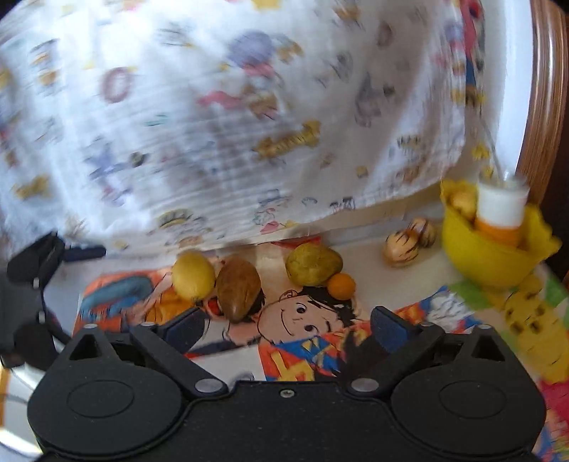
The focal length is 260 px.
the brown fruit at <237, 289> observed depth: 28.2 centimetres
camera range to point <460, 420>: 3.9 centimetres
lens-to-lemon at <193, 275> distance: 29.5 centimetres
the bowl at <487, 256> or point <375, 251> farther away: point <375, 251>
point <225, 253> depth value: 36.4 centimetres
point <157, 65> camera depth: 16.8 centimetres
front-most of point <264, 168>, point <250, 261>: point <264, 168>
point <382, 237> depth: 41.1 centimetres
